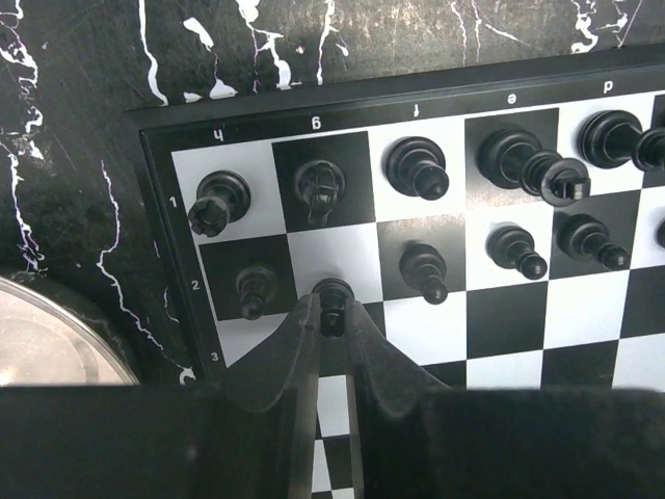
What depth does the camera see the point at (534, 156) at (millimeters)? About 126 millimeters
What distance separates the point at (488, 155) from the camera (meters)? About 0.146 meters
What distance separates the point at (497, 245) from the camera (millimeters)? About 158 millimeters
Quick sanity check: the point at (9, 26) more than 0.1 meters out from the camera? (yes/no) Yes
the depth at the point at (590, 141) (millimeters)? About 144 millimeters
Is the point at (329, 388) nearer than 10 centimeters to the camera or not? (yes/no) No
